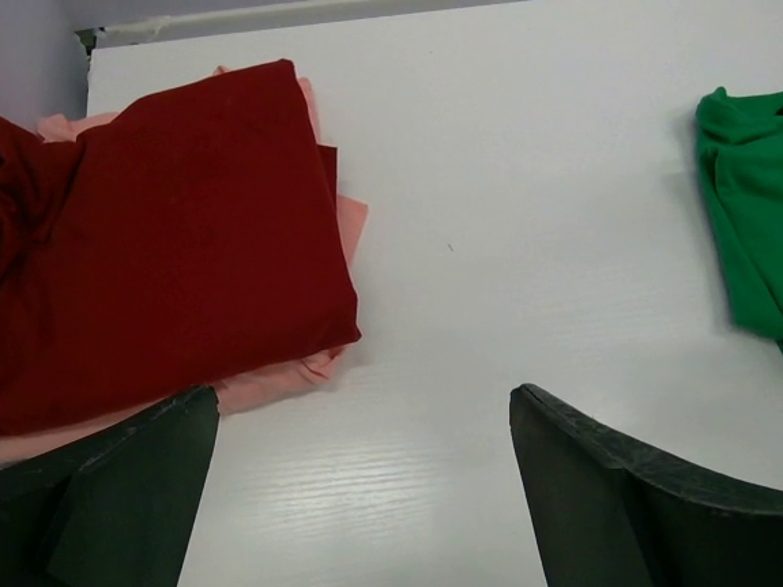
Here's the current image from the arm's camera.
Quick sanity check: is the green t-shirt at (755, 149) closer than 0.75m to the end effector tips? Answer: Yes
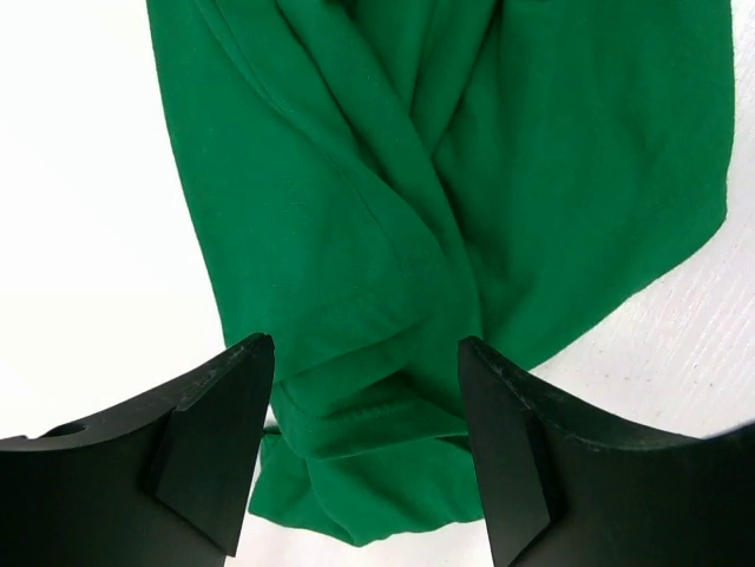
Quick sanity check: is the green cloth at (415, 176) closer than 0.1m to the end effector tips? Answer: Yes
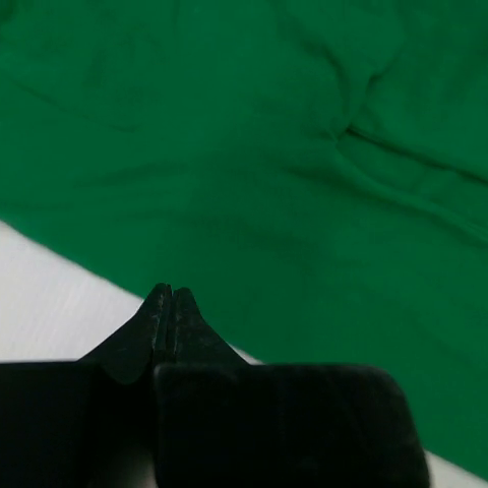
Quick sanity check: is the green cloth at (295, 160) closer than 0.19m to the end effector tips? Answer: Yes
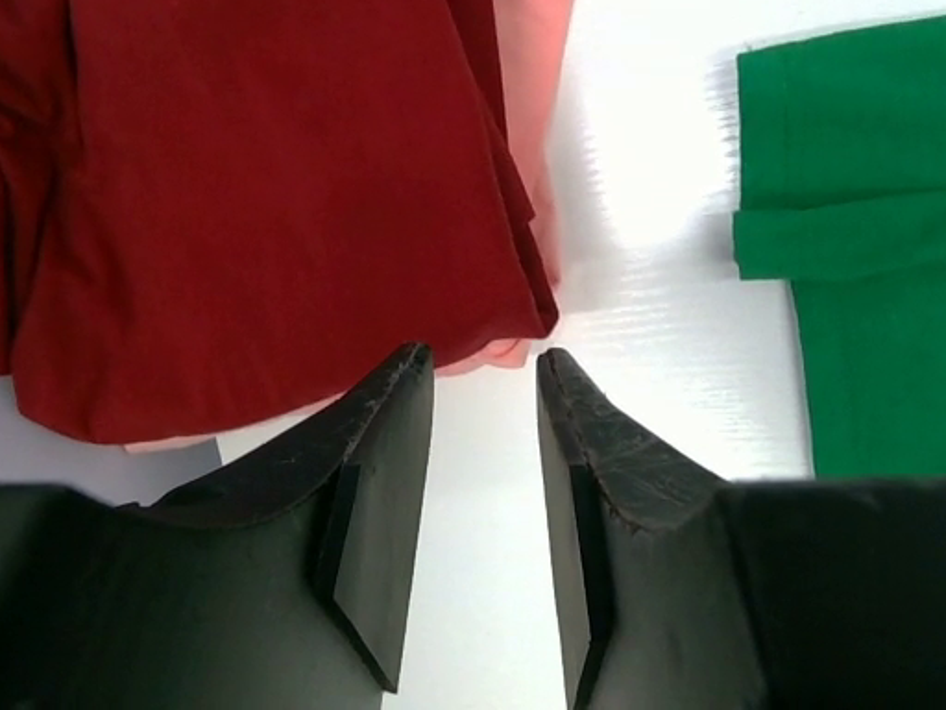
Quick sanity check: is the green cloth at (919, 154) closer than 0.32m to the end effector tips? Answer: Yes
